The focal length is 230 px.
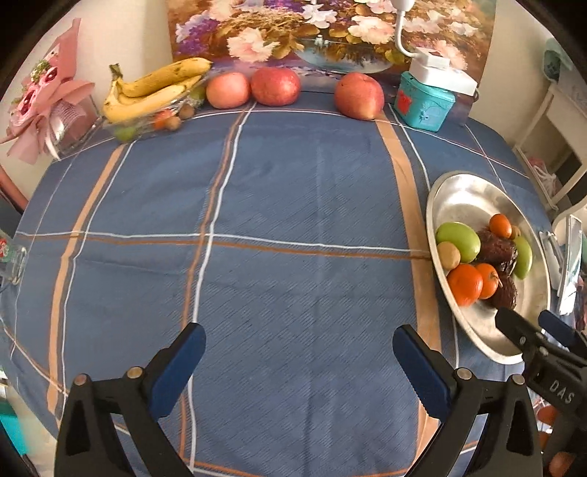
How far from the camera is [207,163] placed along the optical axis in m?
0.24

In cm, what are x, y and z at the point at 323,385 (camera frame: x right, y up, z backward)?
(2.0, -9.8, -15.2)

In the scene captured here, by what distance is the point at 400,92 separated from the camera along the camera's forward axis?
0.889ft

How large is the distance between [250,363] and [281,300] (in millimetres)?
57

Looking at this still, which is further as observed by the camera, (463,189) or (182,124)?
(182,124)

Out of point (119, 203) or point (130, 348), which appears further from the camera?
point (119, 203)

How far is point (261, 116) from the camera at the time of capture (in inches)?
10.84

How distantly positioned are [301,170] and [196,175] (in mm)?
122

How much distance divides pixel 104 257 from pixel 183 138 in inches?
7.62

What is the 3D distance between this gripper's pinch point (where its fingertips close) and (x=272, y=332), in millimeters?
49

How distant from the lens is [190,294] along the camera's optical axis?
178mm

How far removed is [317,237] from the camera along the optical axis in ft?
0.67

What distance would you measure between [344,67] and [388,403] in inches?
18.16

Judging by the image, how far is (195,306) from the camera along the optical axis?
17.4 cm

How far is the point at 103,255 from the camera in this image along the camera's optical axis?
188 millimetres

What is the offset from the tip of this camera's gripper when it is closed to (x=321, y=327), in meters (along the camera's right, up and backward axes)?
(0.020, -0.020, -0.041)

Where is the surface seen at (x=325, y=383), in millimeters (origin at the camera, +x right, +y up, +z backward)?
(22, -96, -153)

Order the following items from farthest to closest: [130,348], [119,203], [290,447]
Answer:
[119,203] → [130,348] → [290,447]

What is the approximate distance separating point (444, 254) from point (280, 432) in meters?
0.20

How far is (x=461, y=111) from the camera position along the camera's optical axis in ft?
0.95

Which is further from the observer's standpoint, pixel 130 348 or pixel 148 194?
pixel 148 194

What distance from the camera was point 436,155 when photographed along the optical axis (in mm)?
255

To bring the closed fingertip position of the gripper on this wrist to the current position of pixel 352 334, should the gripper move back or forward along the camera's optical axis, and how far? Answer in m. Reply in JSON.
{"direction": "forward", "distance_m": 0.039}

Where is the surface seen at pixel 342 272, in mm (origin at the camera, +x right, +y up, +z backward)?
(39, -13, -190)

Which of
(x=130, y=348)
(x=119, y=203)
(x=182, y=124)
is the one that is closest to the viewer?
(x=130, y=348)

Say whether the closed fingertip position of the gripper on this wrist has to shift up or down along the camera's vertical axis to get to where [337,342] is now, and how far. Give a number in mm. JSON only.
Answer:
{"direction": "down", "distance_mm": 31}

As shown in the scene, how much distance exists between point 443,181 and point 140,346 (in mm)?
346
